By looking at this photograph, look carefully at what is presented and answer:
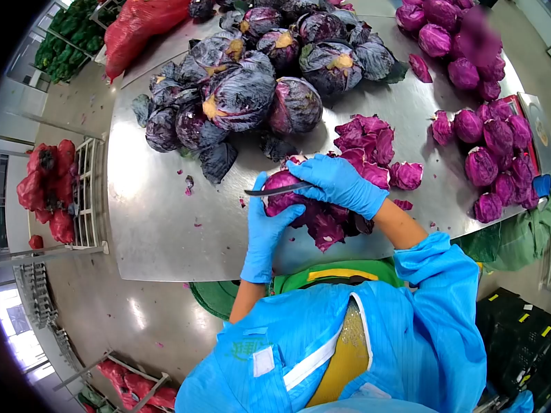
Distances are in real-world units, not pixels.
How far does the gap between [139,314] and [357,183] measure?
2092 millimetres

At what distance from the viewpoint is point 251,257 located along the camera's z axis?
363mm

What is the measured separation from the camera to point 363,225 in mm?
441

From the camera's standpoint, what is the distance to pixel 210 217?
522 mm

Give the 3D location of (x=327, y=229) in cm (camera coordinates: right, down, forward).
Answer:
(11.4, 5.2, 45.9)

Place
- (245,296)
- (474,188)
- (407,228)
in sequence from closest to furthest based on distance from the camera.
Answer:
(407,228), (245,296), (474,188)

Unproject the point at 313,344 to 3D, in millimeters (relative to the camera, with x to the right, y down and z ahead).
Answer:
(33, 135, 173)

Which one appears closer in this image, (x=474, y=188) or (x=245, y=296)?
(x=245, y=296)

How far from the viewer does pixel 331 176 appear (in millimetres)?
312

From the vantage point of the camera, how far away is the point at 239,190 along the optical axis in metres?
0.508

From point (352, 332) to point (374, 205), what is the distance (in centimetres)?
20.6

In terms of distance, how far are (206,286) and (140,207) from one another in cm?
42.0

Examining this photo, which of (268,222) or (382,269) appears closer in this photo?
(268,222)

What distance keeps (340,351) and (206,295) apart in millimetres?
686

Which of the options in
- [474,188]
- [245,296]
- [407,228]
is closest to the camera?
[407,228]

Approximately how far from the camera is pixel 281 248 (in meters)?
0.637

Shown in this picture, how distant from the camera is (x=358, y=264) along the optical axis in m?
0.426

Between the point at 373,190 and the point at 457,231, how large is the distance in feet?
1.132

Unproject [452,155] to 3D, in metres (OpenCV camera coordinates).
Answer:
(0.475, -0.138, 0.411)

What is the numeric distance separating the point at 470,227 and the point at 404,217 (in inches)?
13.44

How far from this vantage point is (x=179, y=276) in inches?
21.50

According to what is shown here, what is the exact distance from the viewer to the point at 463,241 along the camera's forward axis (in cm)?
73.4
